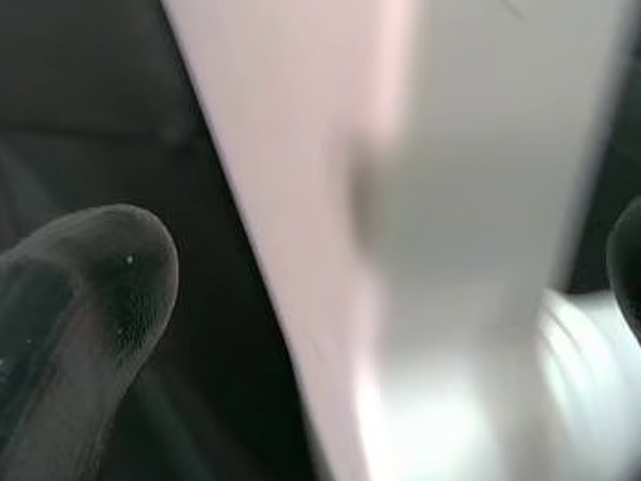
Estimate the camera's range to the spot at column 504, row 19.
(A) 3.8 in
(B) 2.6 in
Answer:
A
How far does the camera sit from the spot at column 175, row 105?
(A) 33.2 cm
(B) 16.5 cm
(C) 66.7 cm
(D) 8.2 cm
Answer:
A
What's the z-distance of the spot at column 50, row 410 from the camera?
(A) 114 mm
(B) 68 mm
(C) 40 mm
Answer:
B
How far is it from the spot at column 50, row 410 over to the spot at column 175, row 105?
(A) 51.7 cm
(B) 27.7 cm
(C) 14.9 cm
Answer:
B
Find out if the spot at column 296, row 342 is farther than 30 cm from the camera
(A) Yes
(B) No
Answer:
B
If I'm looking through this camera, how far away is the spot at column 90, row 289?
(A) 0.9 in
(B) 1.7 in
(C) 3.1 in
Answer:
C
